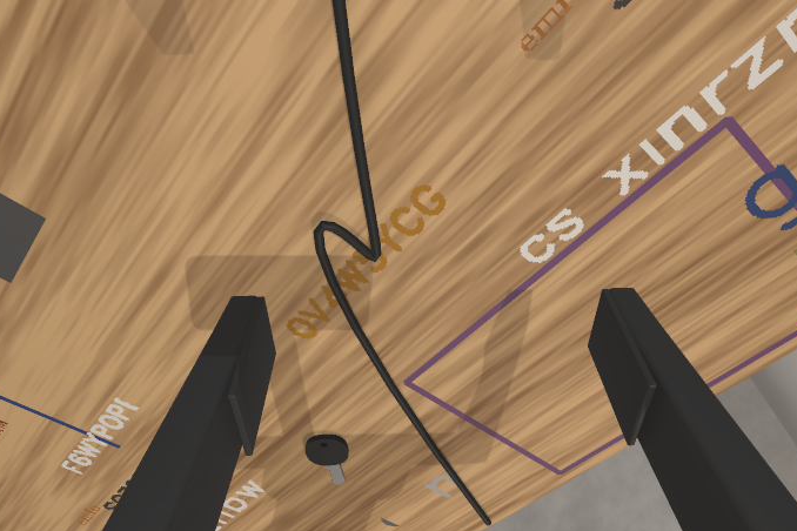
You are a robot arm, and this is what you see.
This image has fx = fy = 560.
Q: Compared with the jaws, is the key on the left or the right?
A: left
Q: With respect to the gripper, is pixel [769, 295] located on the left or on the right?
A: right
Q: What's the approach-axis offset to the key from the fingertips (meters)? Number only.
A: 0.060
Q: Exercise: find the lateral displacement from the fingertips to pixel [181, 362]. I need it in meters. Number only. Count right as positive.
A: -0.117
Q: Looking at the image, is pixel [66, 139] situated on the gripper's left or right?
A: left
